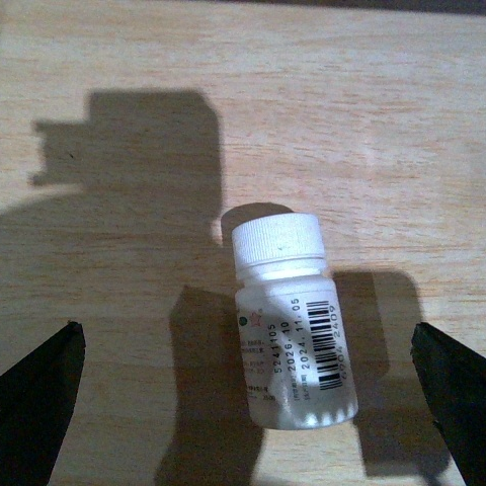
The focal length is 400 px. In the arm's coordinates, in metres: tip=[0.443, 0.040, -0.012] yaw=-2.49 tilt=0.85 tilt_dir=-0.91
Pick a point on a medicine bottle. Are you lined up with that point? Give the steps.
Medicine bottle: pixel (294, 345)
Spot straight below the gripper: (241, 342)
Error right in the picture ~ 0.013 m
Error up in the picture ~ -0.001 m
Picture right, in the arm's axes = (cos(yaw), sin(yaw)) = (cos(-2.49), sin(-2.49)) = (-0.795, -0.606)
Picture up, in the arm's axes = (-sin(yaw), cos(yaw)) = (0.606, -0.795)
Move = error right * picture right + error up * picture up = 0.013 * (-0.795, -0.606) + (-0.001) * (0.606, -0.795) = (-0.011, -0.007) m
New position = tip + move = (0.443, 0.040) + (-0.011, -0.007) = (0.432, 0.033) m
Length of the move = sqrt((-0.011)**2 + (-0.007)**2) = 0.013 m
Lined up (within 0.02 m)? 0.013 < 0.02, so yes
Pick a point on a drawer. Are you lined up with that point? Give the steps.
Drawer: pixel (90, 153)
Spot straight below the gripper: (241, 342)
Error right in the picture ~ -0.052 m
Error up in the picture ~ 0.066 m
Picture right, in the arm's axes = (cos(yaw), sin(yaw)) = (cos(-2.49), sin(-2.49)) = (-0.795, -0.606)
Picture up, in the arm's axes = (-sin(yaw), cos(yaw)) = (0.606, -0.795)
Move = error right * picture right + error up * picture up = -0.052 * (-0.795, -0.606) + 0.066 * (0.606, -0.795) = (0.081, -0.021) m
New position = tip + move = (0.443, 0.040) + (0.081, -0.021) = (0.524, 0.019) m
Length of the move = sqrt(0.081**2 + (-0.021)**2) = 0.084 m
Lined up (within 0.02 m)? 0.084 >= 0.02, so no
